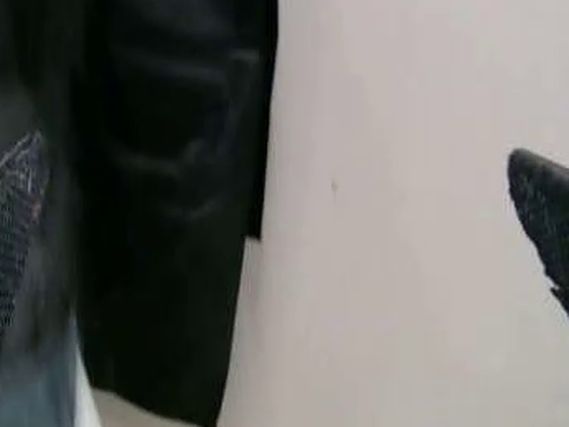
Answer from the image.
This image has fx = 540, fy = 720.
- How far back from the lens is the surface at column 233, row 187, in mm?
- 393 mm
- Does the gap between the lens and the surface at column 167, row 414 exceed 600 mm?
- No
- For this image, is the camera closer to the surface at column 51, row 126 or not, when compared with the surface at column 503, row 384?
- Yes
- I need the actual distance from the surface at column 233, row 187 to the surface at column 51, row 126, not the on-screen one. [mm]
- 144 mm
